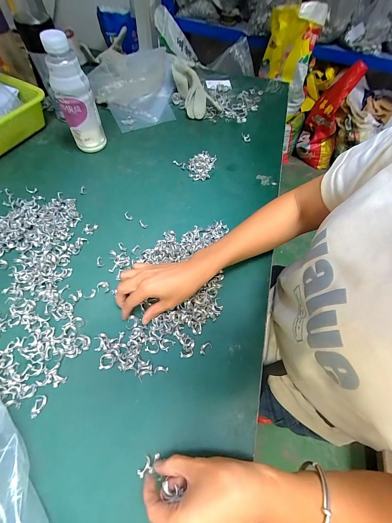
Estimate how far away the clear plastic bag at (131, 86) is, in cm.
64.2
